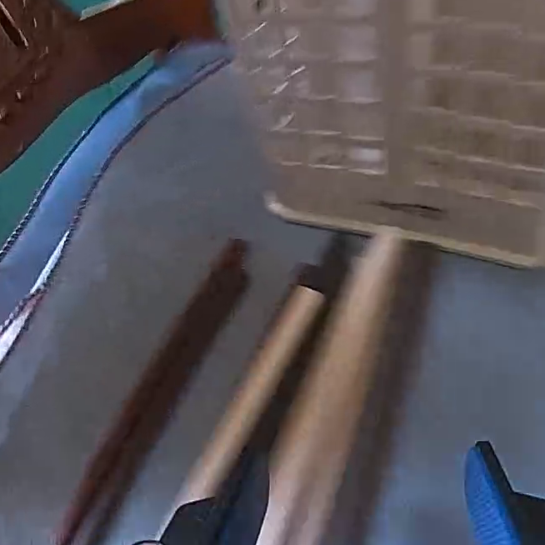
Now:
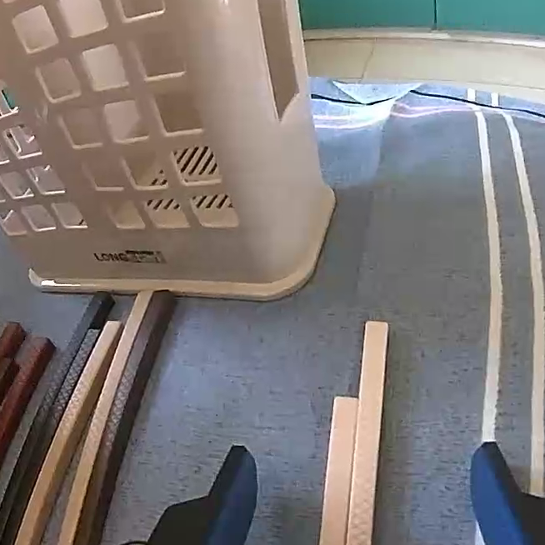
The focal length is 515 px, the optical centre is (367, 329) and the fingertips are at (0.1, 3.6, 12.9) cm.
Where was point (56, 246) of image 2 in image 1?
[327, 182]
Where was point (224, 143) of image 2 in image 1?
out of view
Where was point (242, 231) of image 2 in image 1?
[539, 212]
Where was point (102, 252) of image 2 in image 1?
[384, 199]
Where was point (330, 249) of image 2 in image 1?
out of view
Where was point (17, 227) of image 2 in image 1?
[293, 157]
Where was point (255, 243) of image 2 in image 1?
[540, 223]
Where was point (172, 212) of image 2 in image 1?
[481, 183]
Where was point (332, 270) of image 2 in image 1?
out of view
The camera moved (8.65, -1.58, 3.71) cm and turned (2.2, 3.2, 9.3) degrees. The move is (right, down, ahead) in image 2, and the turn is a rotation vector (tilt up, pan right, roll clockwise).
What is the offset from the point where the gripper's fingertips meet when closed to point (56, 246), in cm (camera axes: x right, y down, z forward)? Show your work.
Match in image 1: (327, 182)
Lens distortion: too large to triangulate
Depth: about 17.1 cm
Right of the camera: about -12.0 cm
Down from the camera: about -3.2 cm
From the fingertips = (right, down, depth) - fingertips = (-12.0, -3.2, 17.1) - (0.1, 3.6, 12.9) = (-12.1, -6.8, 4.2) cm
Is that point where the fingertips would close? no
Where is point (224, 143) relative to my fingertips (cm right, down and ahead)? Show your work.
Match in image 1: out of view, so can't triangulate
Depth: about 13.0 cm
Right of the camera: about -3.9 cm
Down from the camera: about -5.1 cm
From the fingertips = (right, down, depth) - fingertips = (-3.9, -5.1, 13.0) - (0.1, 3.6, 12.9) = (-4.0, -8.7, 0.1) cm
Is that point where the fingertips would close? no
